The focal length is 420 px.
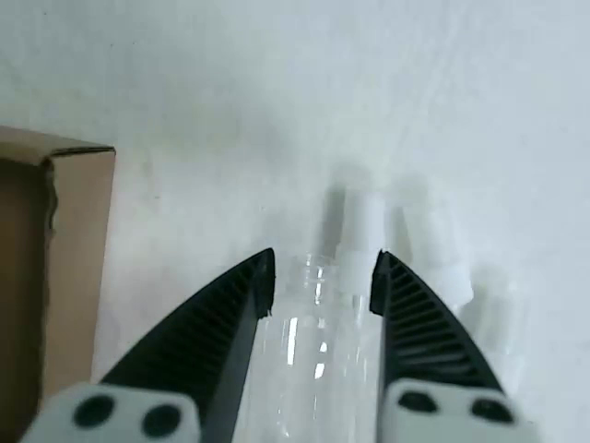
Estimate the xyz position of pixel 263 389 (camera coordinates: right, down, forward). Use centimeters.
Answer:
(-1.2, 7.8, 18.8)

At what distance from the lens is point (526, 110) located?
17.5 cm

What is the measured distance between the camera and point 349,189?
17.7 centimetres

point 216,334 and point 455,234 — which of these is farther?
point 455,234

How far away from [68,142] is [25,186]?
0.04 meters

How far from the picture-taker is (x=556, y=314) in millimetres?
190

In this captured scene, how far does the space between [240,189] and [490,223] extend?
4.28 inches

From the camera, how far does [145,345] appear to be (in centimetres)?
9.5

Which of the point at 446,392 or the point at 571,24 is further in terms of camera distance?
the point at 571,24

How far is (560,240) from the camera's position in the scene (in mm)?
185

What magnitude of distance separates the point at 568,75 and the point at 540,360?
0.415 ft

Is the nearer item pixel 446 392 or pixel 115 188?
pixel 446 392

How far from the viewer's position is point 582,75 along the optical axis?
0.17 meters

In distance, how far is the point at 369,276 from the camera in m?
0.18

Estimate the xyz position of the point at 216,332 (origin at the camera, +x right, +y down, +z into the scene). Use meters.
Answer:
(-0.018, 0.028, 0.100)

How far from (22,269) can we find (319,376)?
0.435 feet

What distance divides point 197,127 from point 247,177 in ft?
0.09

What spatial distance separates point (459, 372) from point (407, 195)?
0.10 metres

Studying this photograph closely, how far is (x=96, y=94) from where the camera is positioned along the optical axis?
166 millimetres

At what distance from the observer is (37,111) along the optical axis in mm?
166

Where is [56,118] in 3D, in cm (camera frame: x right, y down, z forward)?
(-9.3, -3.8, 16.7)
